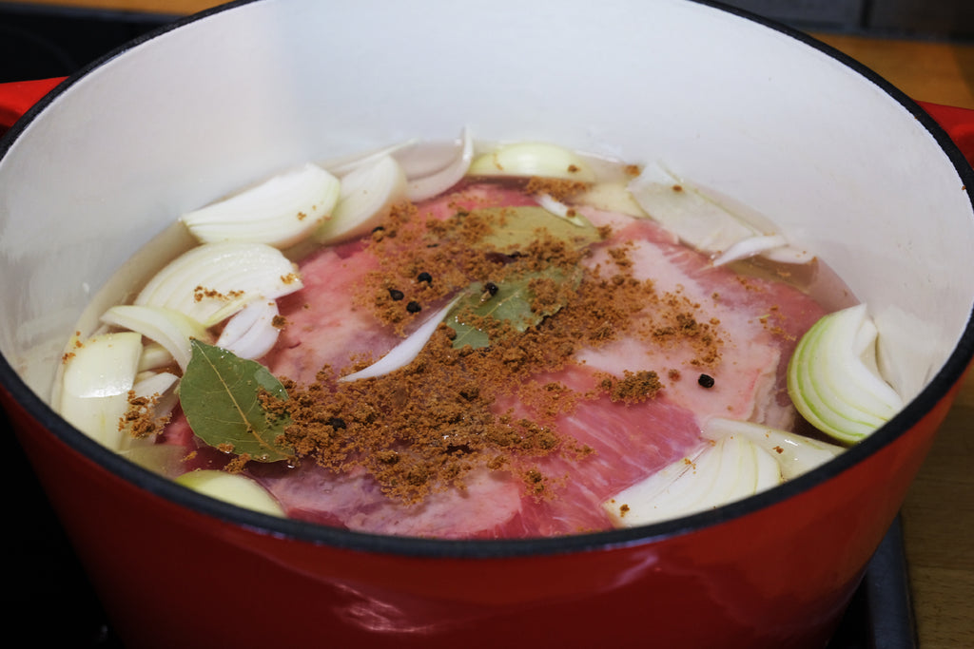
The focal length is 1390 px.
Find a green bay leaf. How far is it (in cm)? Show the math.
Pixel: (503, 306)
Endpoints: (451, 328), (580, 274)
Span in the image = sqrt((580 - 451)**2 + (328 - 274)**2) = 140 px
True span ~ 4.0 cm
Depth = focal length * true span / span in the image = 1390 * 4.0 / 140 = 39.7 cm
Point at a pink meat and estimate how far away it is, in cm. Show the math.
Pixel: (586, 423)
Endpoints: (177, 438), (820, 312)
Span in the image = sqrt((820 - 177)**2 + (438 - 312)**2) = 655 px
True span ~ 17.3 cm
Depth = focal length * true span / span in the image = 1390 * 17.3 / 655 = 36.7 cm
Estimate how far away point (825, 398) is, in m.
0.360
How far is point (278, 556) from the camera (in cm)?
25.6
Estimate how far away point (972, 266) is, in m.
0.321
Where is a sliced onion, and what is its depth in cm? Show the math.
Pixel: (697, 483)
Endpoints: (608, 512), (773, 457)
Span in the image = sqrt((773 - 608)**2 + (512 - 457)**2) = 174 px
True span ~ 4.2 cm
Depth = focal length * true span / span in the image = 1390 * 4.2 / 174 = 33.6 cm
